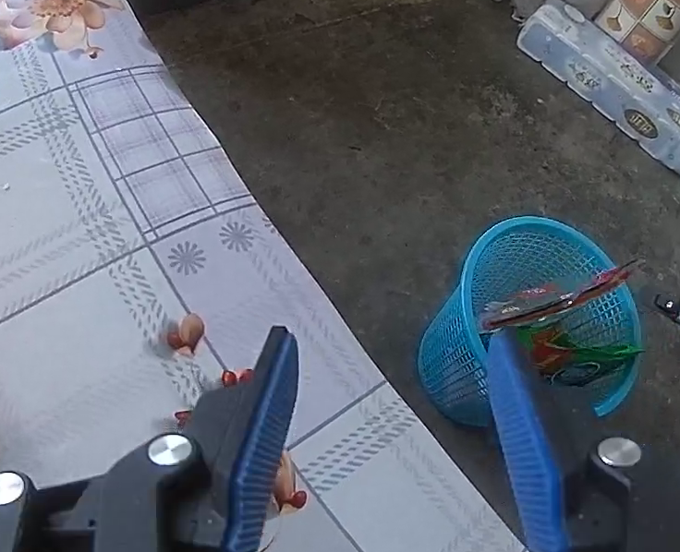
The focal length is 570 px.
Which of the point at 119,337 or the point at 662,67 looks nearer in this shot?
the point at 119,337

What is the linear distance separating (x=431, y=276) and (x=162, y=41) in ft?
1.95

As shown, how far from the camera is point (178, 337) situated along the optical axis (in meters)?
0.21

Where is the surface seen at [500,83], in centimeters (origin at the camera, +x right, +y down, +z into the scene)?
(32.9, -39.4, 109.0)

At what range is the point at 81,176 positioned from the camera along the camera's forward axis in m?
0.23

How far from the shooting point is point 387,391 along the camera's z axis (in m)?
0.23

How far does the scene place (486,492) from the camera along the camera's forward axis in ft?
2.34

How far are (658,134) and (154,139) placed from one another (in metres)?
1.20

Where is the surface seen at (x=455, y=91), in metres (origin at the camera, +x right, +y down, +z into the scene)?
(0.222, -0.353, 1.035)

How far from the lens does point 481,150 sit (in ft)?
3.22

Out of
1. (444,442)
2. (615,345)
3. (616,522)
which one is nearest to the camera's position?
(616,522)

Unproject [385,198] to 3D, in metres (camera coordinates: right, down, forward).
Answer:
(0.070, -0.119, 0.870)

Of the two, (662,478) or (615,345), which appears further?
(615,345)

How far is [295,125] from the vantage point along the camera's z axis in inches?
34.67

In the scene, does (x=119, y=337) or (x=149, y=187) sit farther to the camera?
(x=149, y=187)

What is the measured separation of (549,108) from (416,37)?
31.9cm

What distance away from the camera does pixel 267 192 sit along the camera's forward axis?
2.671 feet

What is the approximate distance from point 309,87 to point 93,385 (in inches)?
32.16

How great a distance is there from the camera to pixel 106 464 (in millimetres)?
185

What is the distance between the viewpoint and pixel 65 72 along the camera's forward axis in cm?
24.8

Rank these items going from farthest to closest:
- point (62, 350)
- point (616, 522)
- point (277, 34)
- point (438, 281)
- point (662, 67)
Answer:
point (662, 67) → point (277, 34) → point (438, 281) → point (62, 350) → point (616, 522)

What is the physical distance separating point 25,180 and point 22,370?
0.09 meters

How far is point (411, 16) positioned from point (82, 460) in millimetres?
1130
